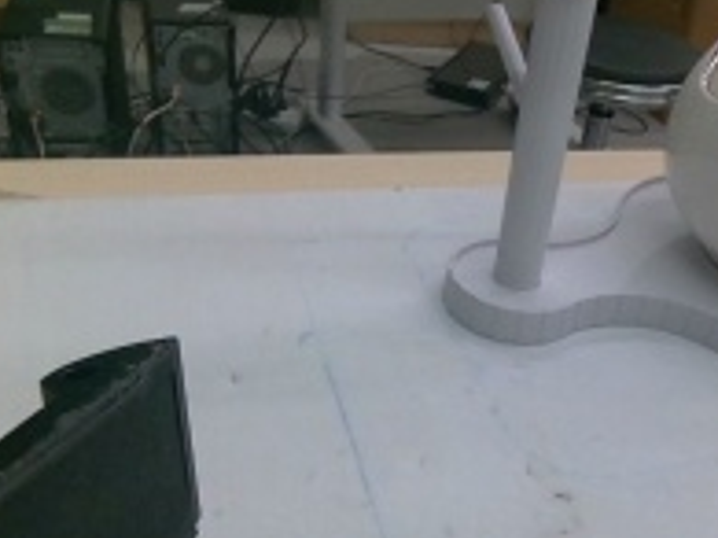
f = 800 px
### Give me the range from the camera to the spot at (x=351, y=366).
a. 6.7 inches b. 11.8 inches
b.

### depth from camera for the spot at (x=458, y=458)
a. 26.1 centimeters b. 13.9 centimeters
a.

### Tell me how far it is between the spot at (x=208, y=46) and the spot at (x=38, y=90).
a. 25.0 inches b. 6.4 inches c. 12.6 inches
c.

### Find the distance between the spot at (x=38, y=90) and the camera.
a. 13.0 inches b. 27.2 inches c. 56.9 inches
c.

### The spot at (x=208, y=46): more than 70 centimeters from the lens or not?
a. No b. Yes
b.

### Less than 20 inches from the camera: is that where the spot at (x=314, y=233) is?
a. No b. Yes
b.

